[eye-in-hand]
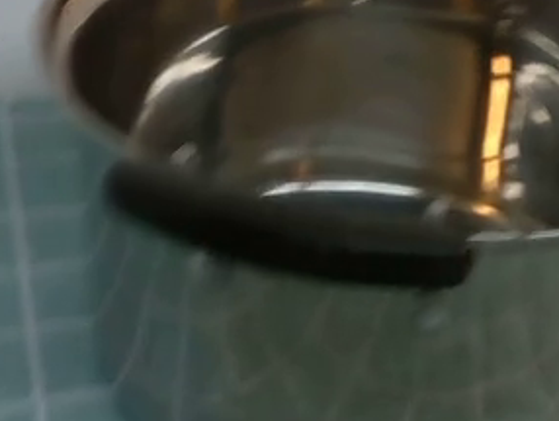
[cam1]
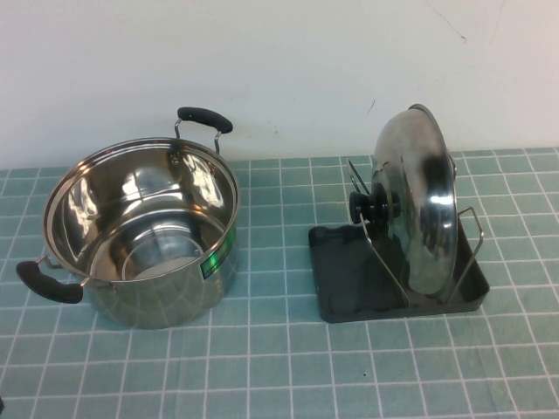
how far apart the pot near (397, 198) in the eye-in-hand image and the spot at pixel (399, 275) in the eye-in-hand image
The distance is about 287 millimeters.

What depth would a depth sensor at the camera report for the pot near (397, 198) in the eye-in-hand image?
The depth is 537 millimeters.

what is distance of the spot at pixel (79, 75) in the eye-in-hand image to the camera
Looks like 399 millimeters.

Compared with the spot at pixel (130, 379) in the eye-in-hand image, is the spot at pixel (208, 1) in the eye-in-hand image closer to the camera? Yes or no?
no

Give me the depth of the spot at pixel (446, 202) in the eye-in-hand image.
It's about 533 millimeters away.

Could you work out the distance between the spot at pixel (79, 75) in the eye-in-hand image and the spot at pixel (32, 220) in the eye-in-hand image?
That's roughly 143 millimeters.

